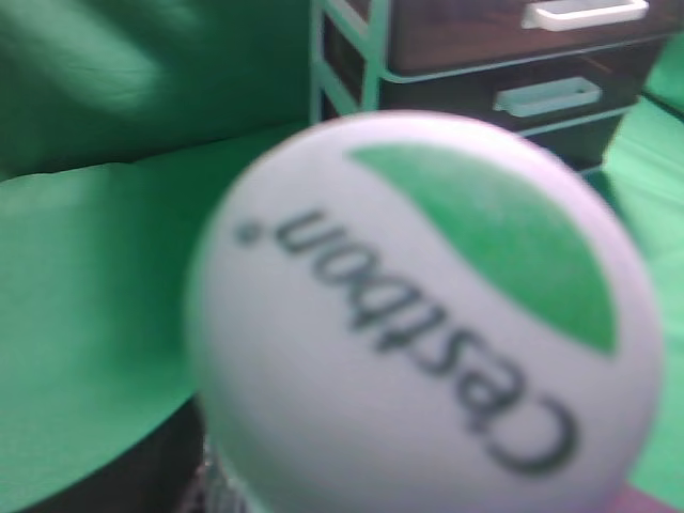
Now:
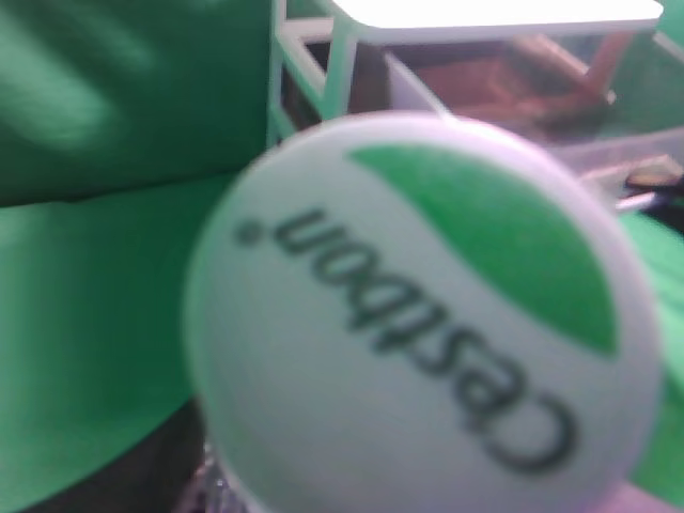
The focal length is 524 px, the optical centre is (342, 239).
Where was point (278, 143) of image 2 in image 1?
[322, 97]
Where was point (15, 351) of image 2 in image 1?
[87, 301]
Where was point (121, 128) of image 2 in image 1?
[170, 89]
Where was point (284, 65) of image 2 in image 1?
[326, 13]
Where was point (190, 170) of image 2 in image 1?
[237, 128]
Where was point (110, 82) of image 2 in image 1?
[157, 43]
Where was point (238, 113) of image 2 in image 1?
[282, 68]
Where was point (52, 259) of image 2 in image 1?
[115, 217]
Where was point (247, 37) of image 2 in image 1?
out of view
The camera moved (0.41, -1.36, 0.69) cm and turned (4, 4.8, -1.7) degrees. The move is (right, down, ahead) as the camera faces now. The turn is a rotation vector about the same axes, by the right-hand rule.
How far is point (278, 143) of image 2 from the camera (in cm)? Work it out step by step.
Same point in image 1: (322, 97)
Lens distortion: small
Corrected for the turn = (322, 97) rotated by (-4, -4.8, 1.7) degrees = (282, 134)
Disparity in y = 134 - 143 = -9 px, too small to triangulate
Depth by eye ≈ 67.6 cm
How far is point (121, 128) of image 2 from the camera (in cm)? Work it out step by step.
Same point in image 1: (170, 89)
Lens distortion: small
Corrected for the turn = (170, 89) rotated by (-4, -4.8, 1.7) degrees = (128, 118)
Disparity in y = 118 - 128 = -10 px
Pixels from centre = 118 - 239 = -121 px
Depth = (focal length × move down - pixels from centre × move ahead) / disparity = (524 × (-1.36) - (-121) × 0.69) / (-10) = (-712.64 - (-83.49)) / (-10) = -629.15 / (-10) = 62.9 cm
